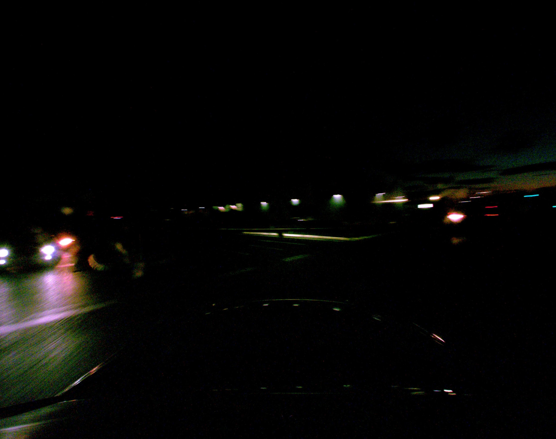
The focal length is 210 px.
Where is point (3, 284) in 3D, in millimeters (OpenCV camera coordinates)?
(-8643, 2051, 6469)

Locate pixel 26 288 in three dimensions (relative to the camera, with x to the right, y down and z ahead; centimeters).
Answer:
(-724, 196, 590)

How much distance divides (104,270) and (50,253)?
13.9ft

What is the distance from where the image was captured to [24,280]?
699 cm

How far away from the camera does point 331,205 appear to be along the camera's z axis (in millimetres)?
46032

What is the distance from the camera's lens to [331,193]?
45.5 m

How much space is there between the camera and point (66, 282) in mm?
6277

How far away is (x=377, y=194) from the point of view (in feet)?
144

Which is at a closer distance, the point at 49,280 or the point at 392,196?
the point at 49,280

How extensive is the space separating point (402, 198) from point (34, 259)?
233 feet

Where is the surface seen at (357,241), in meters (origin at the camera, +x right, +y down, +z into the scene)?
(4.53, 1.35, 12.45)

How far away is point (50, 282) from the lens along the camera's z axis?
6.28 m

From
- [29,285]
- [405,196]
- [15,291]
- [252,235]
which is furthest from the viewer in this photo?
[405,196]

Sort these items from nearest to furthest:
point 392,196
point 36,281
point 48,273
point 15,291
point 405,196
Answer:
1. point 15,291
2. point 36,281
3. point 48,273
4. point 392,196
5. point 405,196

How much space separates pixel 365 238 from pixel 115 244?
1918 centimetres

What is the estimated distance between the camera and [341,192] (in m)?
44.3

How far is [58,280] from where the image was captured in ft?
21.6

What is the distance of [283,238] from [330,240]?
3579 millimetres

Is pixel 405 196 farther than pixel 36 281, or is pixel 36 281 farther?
pixel 405 196

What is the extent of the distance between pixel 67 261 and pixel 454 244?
19.0 m

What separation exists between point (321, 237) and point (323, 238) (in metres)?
0.47

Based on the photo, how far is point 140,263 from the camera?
811cm

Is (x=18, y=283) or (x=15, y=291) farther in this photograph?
(x=18, y=283)
